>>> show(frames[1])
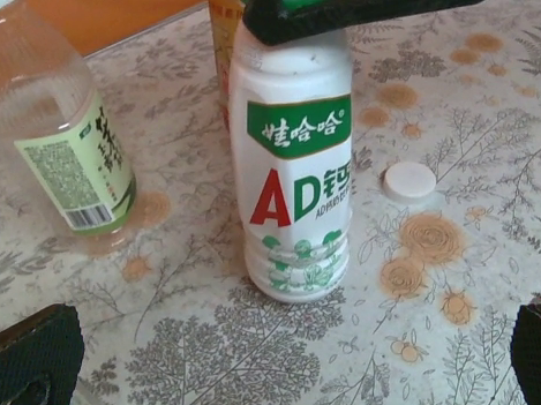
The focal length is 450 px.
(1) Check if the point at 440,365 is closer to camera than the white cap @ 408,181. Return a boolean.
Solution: True
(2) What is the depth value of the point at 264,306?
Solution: 11.8 inches.
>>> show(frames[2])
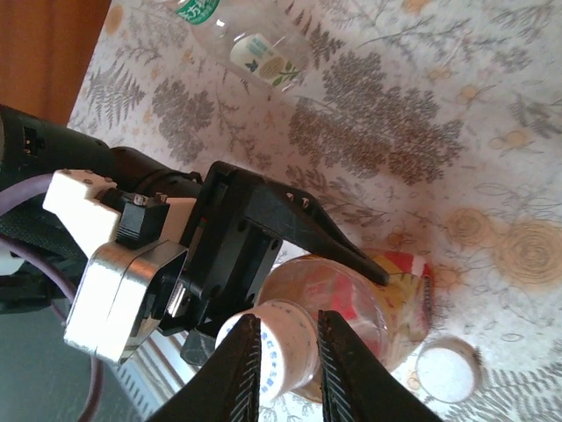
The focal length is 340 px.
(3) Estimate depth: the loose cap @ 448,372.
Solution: 9.2 inches.
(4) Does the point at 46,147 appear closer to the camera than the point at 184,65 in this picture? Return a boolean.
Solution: True
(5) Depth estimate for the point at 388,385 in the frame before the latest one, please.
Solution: 10.2 inches.
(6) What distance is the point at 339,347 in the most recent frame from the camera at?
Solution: 2.7 inches.
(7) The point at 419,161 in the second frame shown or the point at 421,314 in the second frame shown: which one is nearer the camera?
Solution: The point at 421,314 in the second frame shown.
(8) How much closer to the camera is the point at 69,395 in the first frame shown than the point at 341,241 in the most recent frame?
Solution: 3.6 inches.
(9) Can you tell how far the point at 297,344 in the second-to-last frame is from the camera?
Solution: 11.1 inches.
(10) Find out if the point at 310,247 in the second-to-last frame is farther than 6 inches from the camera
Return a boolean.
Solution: True
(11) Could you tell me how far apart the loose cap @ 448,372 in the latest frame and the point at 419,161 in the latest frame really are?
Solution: 6.0 inches.
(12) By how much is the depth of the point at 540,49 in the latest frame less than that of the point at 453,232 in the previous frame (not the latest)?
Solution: 3.8 inches.
